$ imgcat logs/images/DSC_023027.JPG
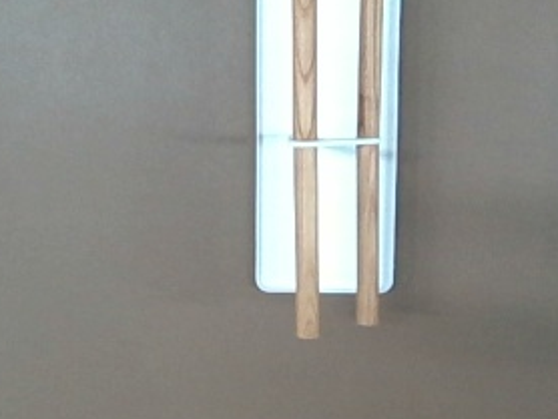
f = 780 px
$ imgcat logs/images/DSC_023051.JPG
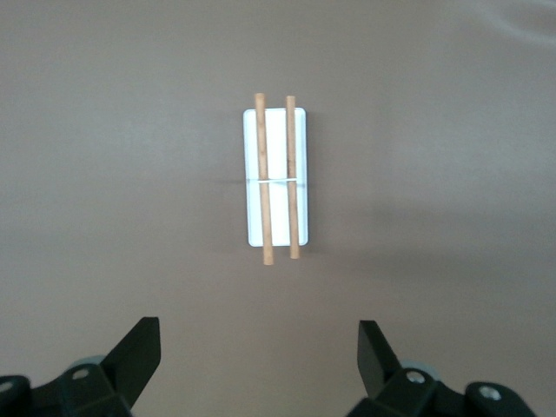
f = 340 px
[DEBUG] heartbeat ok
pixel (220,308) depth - 62.4 cm
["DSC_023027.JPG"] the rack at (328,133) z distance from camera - 51.1 cm
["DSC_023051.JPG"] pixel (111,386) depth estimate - 11.3 cm
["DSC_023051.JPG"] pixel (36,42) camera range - 57.3 cm
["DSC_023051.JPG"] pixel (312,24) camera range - 56.8 cm
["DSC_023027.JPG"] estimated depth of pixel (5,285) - 61.2 cm
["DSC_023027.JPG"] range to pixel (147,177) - 59.9 cm
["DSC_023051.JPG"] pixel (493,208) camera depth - 59.8 cm
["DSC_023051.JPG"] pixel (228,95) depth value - 58.1 cm
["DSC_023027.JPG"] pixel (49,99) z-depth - 59.5 cm
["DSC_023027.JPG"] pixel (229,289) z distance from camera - 60.6 cm
